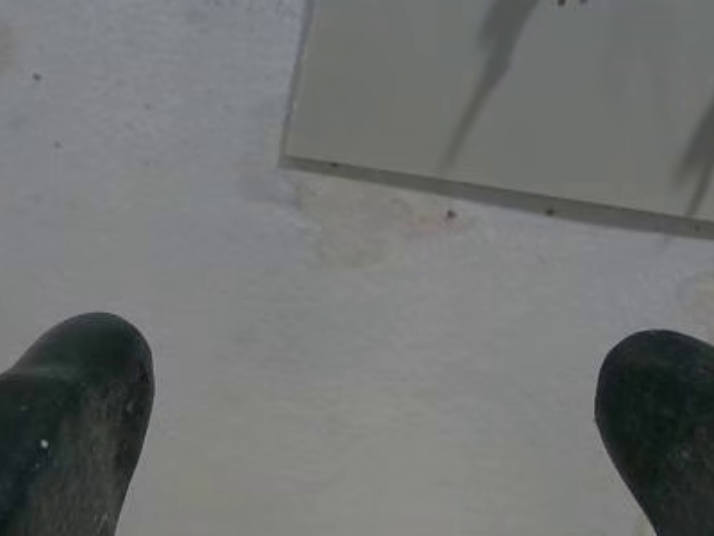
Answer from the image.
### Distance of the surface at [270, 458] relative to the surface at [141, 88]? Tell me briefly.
Estimated: 0.22 m.

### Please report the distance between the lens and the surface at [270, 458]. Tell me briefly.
0.43 m or so.

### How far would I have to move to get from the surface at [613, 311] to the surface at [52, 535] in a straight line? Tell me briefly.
Around 0.39 m, point to point.

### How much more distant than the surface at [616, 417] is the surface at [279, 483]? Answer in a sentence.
The surface at [279, 483] sits 0.34 m further back.

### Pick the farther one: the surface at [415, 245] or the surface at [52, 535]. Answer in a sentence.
The surface at [415, 245] sits farther back.

